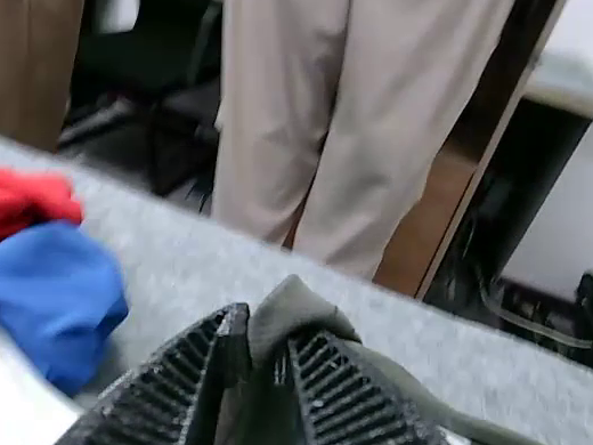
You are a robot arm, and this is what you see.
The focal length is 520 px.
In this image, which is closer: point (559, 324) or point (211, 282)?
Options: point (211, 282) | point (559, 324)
point (211, 282)
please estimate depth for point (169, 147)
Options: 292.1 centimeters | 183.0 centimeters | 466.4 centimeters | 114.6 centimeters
183.0 centimeters
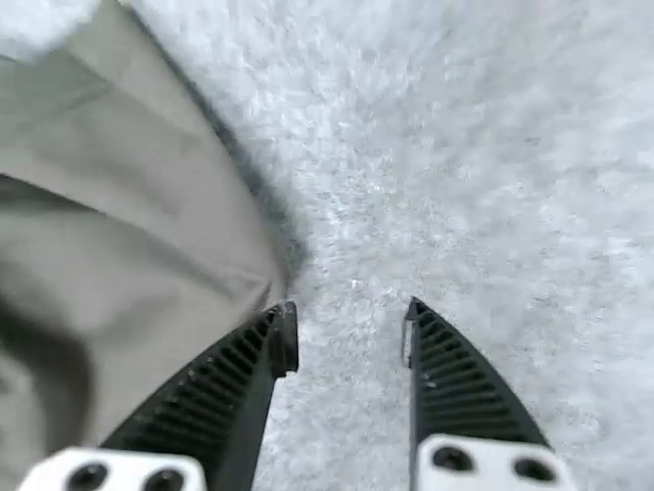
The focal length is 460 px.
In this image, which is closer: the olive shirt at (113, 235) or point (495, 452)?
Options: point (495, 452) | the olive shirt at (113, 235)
point (495, 452)
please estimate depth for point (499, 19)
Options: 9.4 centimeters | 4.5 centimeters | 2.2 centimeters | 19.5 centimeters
19.5 centimeters
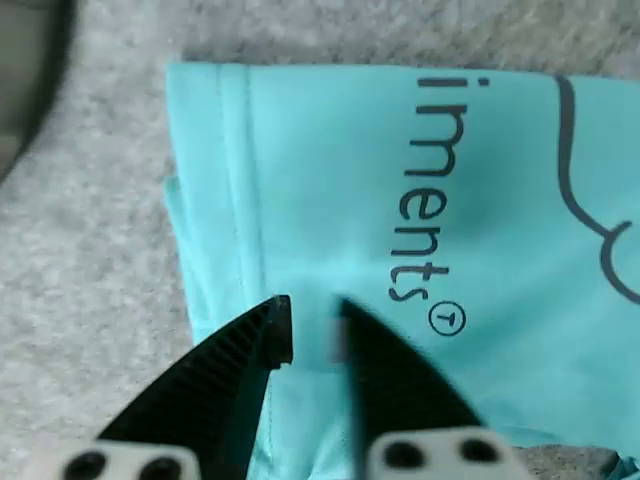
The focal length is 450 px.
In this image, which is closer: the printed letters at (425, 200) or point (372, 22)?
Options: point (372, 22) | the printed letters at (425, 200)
point (372, 22)
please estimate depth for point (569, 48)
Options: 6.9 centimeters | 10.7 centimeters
10.7 centimeters
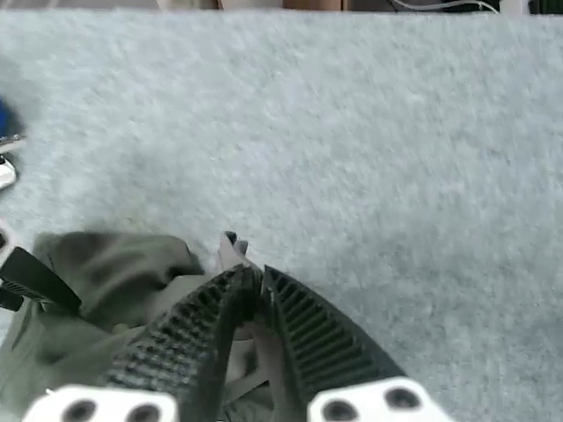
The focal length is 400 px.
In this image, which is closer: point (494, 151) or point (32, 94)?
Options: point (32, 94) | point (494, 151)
point (494, 151)
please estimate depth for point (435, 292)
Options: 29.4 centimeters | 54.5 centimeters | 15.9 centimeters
29.4 centimeters
